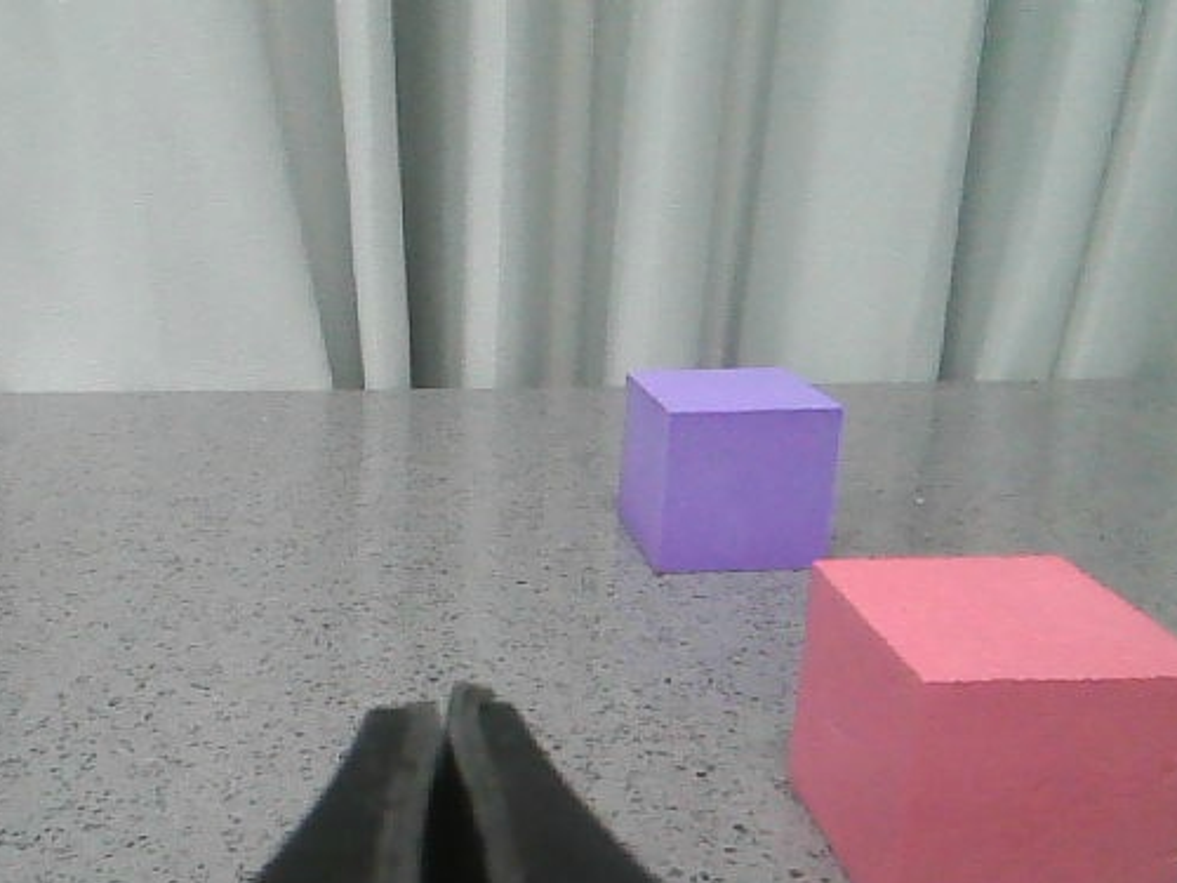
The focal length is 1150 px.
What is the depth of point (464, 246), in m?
0.656
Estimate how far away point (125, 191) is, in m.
0.620
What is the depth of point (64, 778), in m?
0.292
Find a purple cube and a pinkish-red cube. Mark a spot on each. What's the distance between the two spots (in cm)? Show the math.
Purple cube: at (730, 448), depth ≈ 39.5 cm
Pinkish-red cube: at (992, 728), depth ≈ 22.1 cm
Difference in the image plane ≈ 6.3 cm
Depth difference = 39.5 - 22.1 = 17.4 cm
Distance = √(difference in the image plane² + depth difference²) = √(6.3² + 17.4²) = 18.5 cm
